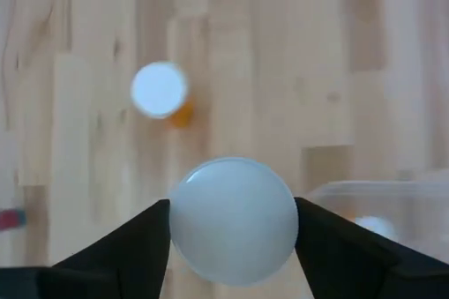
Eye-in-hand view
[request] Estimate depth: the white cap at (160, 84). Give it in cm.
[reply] 23.4 centimeters
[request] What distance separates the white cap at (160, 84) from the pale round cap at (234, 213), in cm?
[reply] 16.5 centimeters
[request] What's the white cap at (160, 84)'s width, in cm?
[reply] 4.6 centimeters
